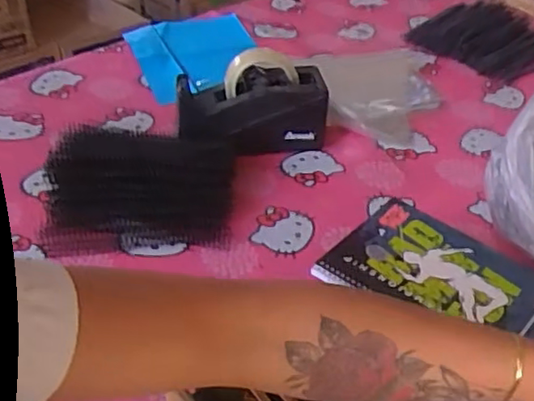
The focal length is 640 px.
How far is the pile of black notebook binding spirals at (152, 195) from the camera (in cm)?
77.7
